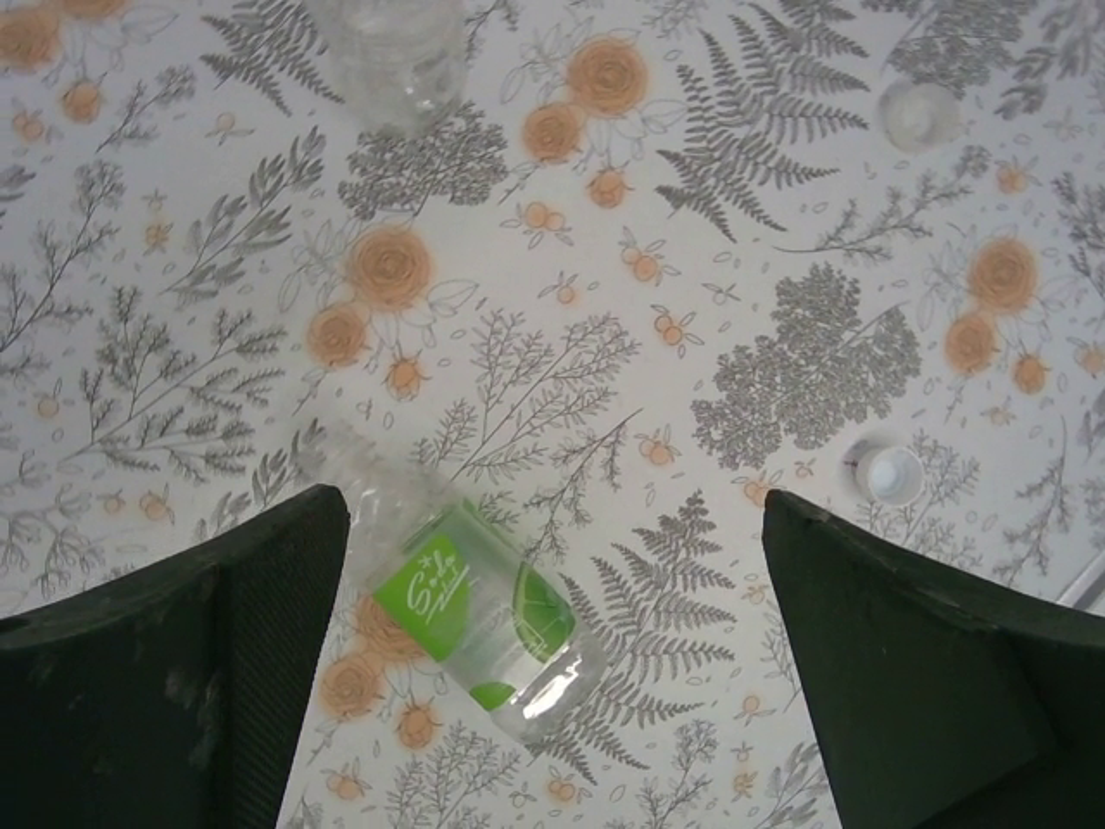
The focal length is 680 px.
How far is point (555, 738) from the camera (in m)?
0.34
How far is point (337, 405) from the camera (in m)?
0.33
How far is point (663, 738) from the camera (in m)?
0.35
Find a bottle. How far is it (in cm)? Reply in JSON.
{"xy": [435, 565], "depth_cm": 27.9}
